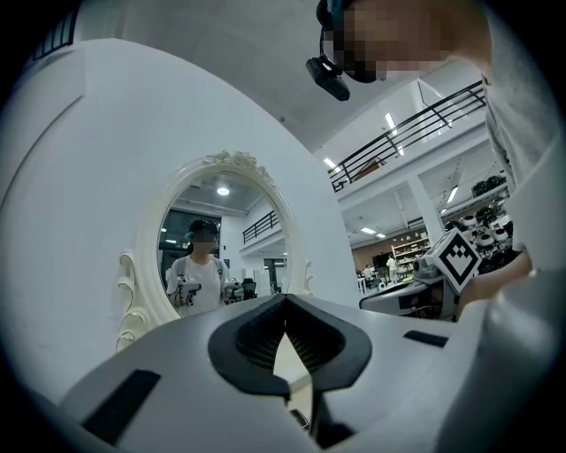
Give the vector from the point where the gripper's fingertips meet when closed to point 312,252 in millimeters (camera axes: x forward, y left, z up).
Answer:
(498, -128, -72)

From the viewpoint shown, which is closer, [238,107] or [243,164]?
[243,164]

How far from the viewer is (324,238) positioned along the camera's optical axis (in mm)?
727

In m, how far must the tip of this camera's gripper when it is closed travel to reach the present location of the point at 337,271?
0.690

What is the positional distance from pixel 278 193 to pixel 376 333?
22.45 inches

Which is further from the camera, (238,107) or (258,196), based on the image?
(238,107)

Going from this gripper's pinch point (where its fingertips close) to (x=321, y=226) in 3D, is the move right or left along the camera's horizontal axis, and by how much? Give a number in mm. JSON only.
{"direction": "right", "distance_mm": 212}

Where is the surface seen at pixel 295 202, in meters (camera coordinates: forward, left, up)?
(0.680, -0.064, 0.123)

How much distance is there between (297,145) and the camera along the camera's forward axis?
1067 mm

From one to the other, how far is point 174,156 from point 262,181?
348 mm

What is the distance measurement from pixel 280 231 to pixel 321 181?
2.304ft

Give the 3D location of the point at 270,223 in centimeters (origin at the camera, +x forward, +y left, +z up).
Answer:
(56.1, 5.6, 1.0)

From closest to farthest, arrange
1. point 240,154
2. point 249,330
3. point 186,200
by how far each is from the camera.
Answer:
point 249,330
point 186,200
point 240,154

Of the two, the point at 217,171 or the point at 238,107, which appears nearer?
the point at 217,171

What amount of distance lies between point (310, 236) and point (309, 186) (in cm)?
38.3

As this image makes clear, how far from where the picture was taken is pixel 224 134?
53.3 centimetres

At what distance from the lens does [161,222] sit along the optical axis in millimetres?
280

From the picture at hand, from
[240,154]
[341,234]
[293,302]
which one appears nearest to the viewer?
[293,302]

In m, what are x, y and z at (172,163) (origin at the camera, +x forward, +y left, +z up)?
(0.336, 0.363, 0.204)

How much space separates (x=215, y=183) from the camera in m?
0.447

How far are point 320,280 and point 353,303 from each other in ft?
1.205

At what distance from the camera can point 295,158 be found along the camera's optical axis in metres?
0.913

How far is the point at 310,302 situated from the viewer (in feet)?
0.309

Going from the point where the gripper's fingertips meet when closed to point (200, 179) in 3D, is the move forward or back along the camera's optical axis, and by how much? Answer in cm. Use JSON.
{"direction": "forward", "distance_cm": 28.3}

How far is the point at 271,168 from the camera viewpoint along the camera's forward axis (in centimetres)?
65.7

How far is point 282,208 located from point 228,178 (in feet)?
0.838

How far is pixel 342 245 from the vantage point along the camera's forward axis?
33.98 inches
